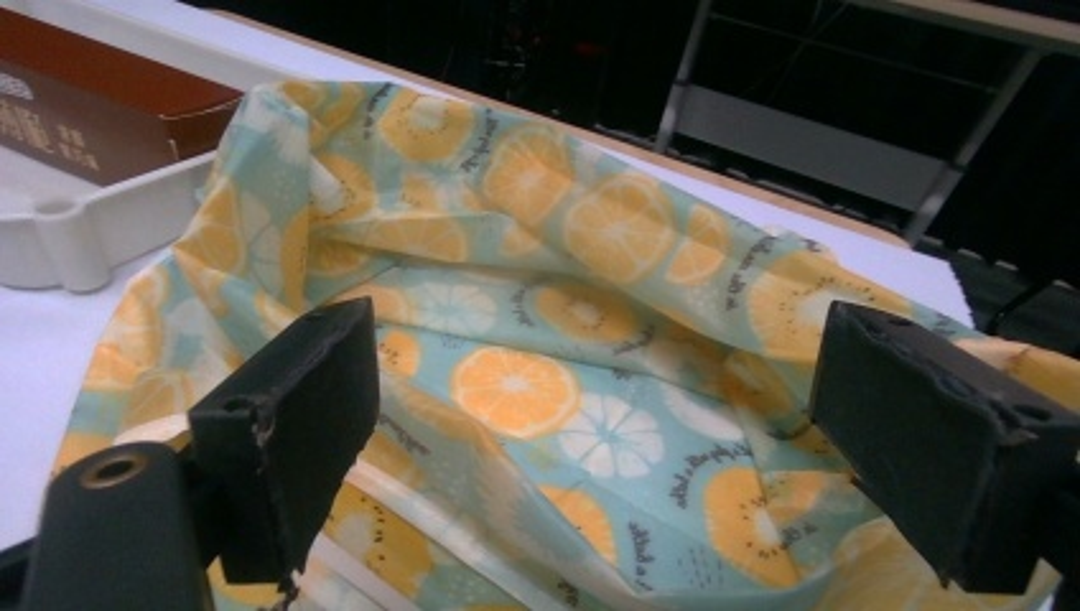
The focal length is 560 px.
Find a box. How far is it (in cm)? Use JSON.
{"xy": [110, 115], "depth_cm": 25.0}
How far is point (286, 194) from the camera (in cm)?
18.9
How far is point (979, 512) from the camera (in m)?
0.064
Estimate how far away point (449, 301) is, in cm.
25.4
